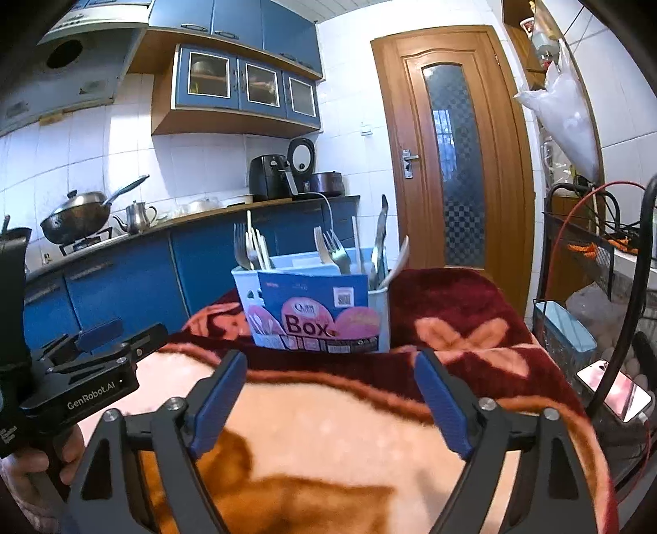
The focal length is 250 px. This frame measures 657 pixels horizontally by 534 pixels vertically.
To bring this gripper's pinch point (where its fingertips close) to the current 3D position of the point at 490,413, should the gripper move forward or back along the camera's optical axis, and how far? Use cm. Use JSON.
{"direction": "back", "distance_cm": 6.7}

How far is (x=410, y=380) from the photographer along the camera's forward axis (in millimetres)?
232

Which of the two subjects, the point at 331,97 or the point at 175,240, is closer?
the point at 175,240

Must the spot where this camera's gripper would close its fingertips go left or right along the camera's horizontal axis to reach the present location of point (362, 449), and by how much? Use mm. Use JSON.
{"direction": "right", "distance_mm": 25}

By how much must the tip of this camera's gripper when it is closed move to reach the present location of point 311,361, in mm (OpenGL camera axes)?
(-21, -53, -157)

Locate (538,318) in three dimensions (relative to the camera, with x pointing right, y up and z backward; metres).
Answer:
(0.441, -0.070, -0.393)

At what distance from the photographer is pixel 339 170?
5.306 ft

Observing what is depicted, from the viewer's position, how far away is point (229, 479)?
13.8cm

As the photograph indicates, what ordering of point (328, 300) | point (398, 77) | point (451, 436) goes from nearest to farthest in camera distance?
point (451, 436) < point (328, 300) < point (398, 77)

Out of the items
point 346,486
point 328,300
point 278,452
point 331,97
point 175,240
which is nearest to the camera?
point 346,486

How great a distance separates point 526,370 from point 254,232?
399 millimetres

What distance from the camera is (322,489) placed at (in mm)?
132

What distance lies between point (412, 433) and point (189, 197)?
4.665 feet

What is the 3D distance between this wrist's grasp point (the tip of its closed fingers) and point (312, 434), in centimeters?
10.5

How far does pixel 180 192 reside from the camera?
1.109 meters

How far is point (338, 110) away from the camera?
144.4 cm

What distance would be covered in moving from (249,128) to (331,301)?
1504 millimetres

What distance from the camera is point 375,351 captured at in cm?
29.4

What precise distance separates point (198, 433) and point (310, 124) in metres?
1.796

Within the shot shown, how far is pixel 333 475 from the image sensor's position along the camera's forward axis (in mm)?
143

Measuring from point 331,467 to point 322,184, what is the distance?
151.0cm

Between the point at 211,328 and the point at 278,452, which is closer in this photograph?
the point at 278,452

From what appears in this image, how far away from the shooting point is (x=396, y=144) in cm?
132.4

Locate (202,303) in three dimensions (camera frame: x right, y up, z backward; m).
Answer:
(-0.445, -0.064, -0.806)

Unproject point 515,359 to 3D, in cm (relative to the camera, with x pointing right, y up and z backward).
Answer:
(20.9, -8.3, -21.8)

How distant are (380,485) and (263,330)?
0.236 metres

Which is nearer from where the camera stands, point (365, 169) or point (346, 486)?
point (346, 486)
